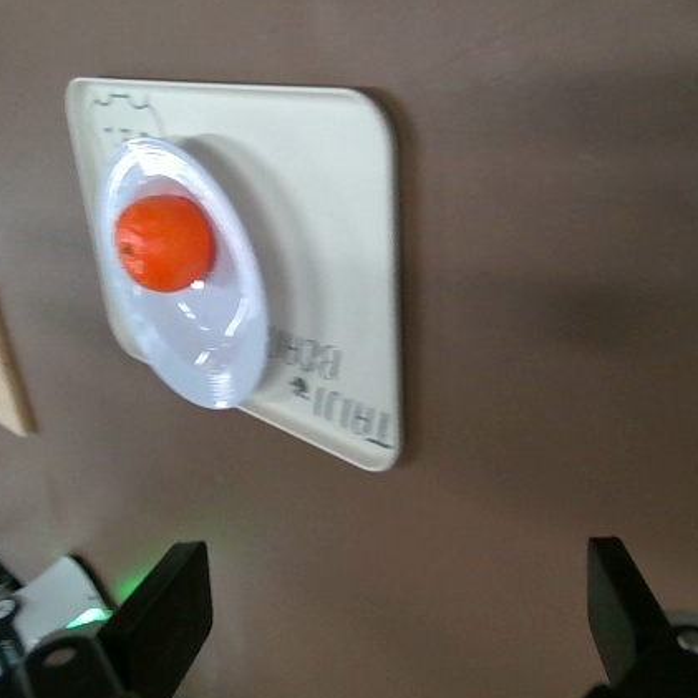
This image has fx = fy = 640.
[request] How wide is the orange at pixel 164,237 where the fingers would close on it? In centimeters, please. Roughly is fine. Digits only.
[reply] 7
[request] Determine the distance from the orange at pixel 164,237 to the plate at pixel 201,335. In centimeters, please. Roughly is fine. Digits only.
[reply] 13
[request] Checking: how far is the plate at pixel 201,335 from my camera right now? In centimeters, please. Roughly is fine. Digits only.
[reply] 58
